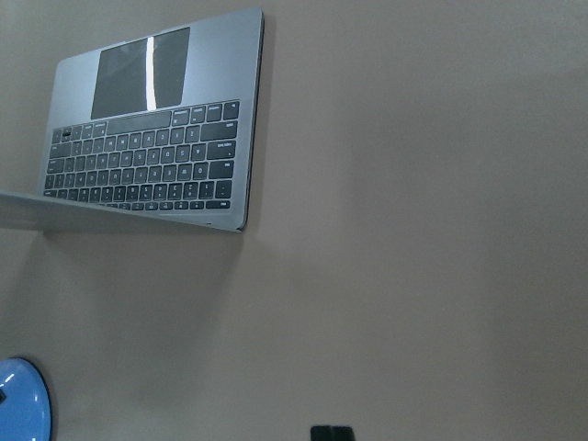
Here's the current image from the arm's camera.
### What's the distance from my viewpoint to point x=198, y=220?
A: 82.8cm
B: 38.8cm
B

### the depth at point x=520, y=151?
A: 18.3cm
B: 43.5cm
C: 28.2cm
C

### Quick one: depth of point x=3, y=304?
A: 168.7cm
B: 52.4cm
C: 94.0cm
B

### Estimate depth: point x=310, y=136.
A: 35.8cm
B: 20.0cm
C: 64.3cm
A

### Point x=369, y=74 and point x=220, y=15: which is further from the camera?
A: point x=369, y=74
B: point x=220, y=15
B

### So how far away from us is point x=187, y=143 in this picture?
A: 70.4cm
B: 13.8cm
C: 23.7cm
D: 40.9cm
D

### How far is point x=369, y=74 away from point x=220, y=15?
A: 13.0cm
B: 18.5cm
B

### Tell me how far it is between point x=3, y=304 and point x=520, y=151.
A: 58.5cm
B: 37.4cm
A

